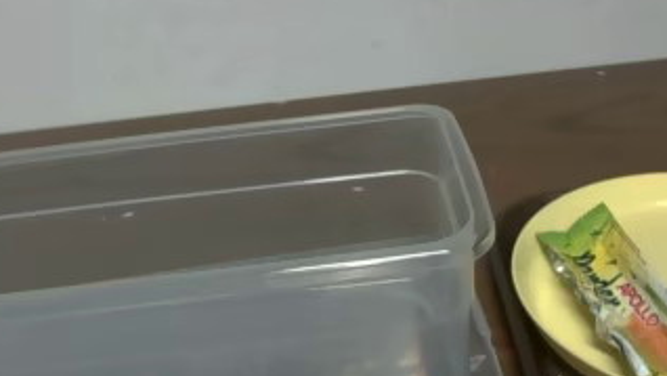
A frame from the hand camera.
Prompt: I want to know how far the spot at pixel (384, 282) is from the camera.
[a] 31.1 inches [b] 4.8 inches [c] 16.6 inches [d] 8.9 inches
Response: [d]

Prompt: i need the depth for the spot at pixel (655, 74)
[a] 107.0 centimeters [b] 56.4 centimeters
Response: [b]

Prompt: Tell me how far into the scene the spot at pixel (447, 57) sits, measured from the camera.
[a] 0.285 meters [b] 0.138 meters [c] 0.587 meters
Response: [c]

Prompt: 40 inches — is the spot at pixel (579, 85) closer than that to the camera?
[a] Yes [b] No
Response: [a]

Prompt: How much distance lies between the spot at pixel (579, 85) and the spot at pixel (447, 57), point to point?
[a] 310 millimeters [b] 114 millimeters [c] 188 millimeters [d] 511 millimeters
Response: [b]

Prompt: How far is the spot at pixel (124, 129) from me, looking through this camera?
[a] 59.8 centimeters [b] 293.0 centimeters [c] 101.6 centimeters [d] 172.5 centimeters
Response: [a]

